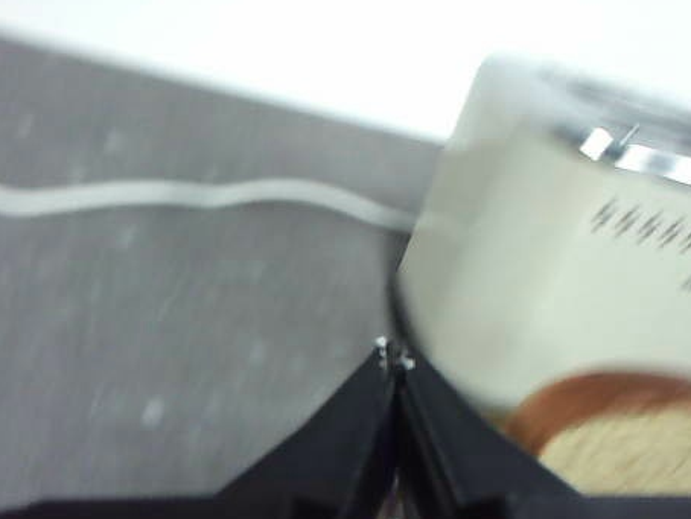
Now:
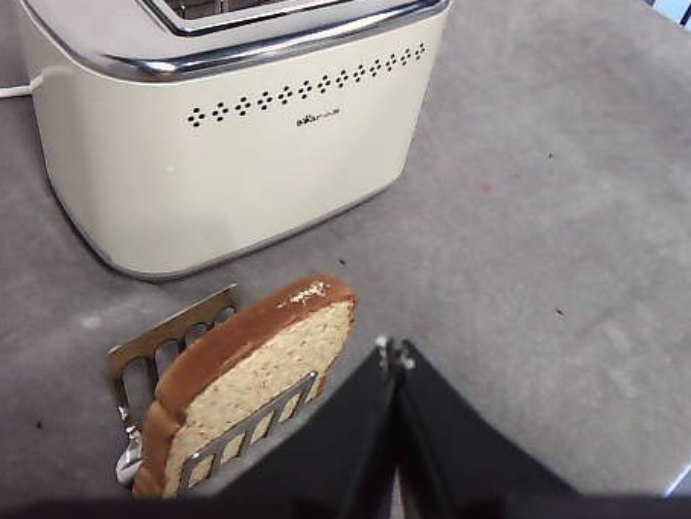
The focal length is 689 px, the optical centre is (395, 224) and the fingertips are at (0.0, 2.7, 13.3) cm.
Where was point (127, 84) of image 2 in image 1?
[553, 160]
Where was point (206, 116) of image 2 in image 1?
[608, 223]
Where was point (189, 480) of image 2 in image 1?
out of view
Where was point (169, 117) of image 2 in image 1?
[575, 207]
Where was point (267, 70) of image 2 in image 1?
[689, 201]
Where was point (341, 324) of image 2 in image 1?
out of view
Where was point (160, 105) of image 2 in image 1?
[573, 191]
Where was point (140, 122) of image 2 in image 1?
[544, 202]
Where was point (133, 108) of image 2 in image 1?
[545, 186]
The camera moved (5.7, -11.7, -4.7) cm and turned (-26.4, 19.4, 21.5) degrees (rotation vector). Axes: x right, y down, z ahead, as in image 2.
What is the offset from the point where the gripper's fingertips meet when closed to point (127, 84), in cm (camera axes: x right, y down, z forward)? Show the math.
Same point in image 1: (553, 160)
Lens distortion: small
With the camera's turn undone = (553, 160) rotated by (26.4, -19.4, -21.5) degrees = (217, -212)
Parallax in y = -212 - 84 = -296 px
Pixels from centre = -212 - 224 = -436 px
Depth = (focal length * move down - pixels from centre * move ahead) / parallax = (689 * (-11.7) - (-436) * (-4.7)) / (-296) = (-8061.3 - 2049.2) / (-296) = -10110.5 / (-296) = 34.2 cm
Right of the camera = (x - centre x) * depth / focal length = (127 - 395) * 34.2 / 689 = -13.3 cm
Down from the camera = (y - centre y) * depth / focal length = (84 - 224) * 34.2 / 689 = -6.9 cm
From the fingertips = (right, down, depth) - fingertips = (-13.3, -6.9, 34.2) - (0.0, 2.7, 13.3) = (-13.3, -9.6, 20.9) cm
If I closed now, would that point be between the fingertips? no
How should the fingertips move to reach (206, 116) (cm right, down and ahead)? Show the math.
Same point in image 1: (608, 223)
Lens distortion: small
With the camera's turn undone = (608, 223) rotated by (26.4, -19.4, -21.5) degrees = (301, -150)
Parallax in y = -150 - 116 = -266 px
Pixels from centre = -150 - 224 = -374 px
Depth = (focal length * move down - pixels from centre * move ahead) / parallax = (689 * (-11.7) - (-374) * (-4.7)) / (-266) = (-8061.3 - 1757.8) / (-266) = -9819.1 / (-266) = 36.9 cm
Right of the camera = (x - centre x) * depth / focal length = (206 - 395) * 36.9 / 689 = -10.1 cm
Down from the camera = (y - centre y) * depth / focal length = (116 - 224) * 36.9 / 689 = -5.8 cm
From the fingertips = (right, down, depth) - fingertips = (-10.1, -5.8, 36.9) - (0.0, 2.7, 13.3) = (-10.1, -8.5, 23.6) cm
If I closed now, would that point be between the fingertips? no
